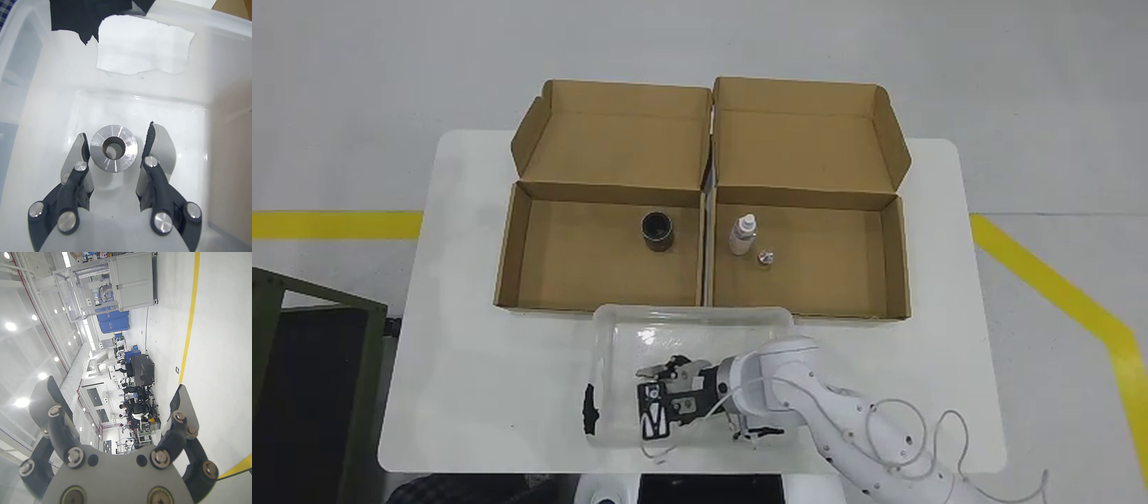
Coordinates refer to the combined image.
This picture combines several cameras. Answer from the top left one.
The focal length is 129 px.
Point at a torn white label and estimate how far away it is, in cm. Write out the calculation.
Position in the image: (141, 45)
Endpoints: (98, 40), (188, 52)
Apparent span = sqrt((188 - 98)^2 + (52 - 40)^2) = 91 px
Physical span ≈ 7.0 cm
Depth = focal length * physical span / apparent span = 129 * 7.0 / 91 = 9.9 cm
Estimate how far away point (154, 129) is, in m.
0.108
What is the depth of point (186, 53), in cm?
9.6
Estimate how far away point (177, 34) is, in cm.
8.3
